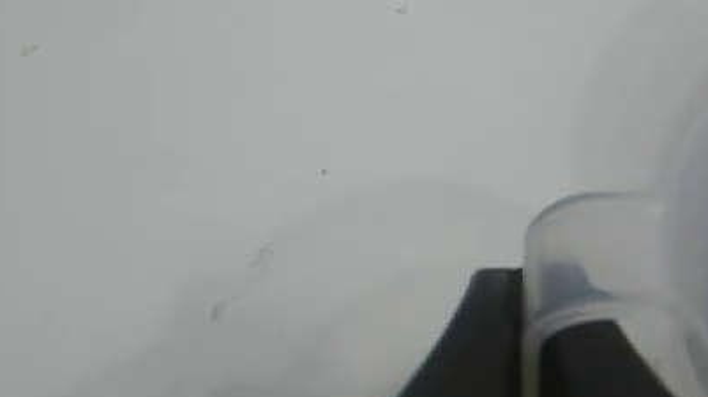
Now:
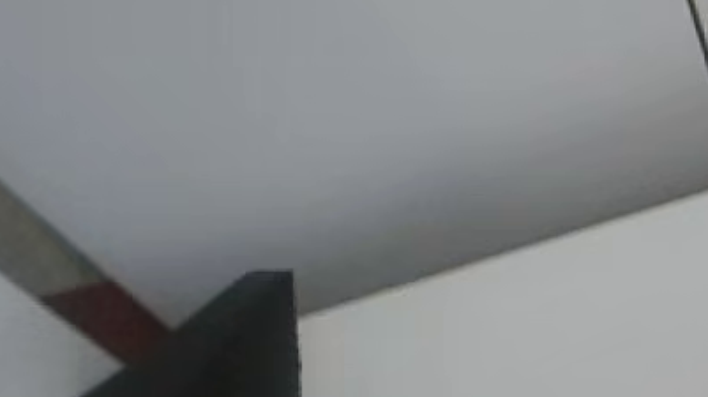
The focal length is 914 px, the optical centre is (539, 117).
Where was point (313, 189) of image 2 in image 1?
out of view
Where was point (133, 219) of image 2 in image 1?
out of view
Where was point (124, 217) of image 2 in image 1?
out of view
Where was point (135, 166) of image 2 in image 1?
out of view
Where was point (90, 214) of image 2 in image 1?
out of view
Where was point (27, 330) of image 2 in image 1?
out of view
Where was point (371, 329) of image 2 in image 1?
out of view
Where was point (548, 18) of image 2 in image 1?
out of view
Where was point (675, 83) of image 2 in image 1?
out of view
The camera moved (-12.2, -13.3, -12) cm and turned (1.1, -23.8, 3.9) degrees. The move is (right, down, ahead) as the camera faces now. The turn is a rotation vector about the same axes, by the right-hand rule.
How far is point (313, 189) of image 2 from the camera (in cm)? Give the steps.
In image 1: out of view, so can't triangulate
Depth ≈ 52.2 cm
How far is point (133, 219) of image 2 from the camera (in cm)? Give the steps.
In image 1: out of view, so can't triangulate
Depth ≈ 51.7 cm
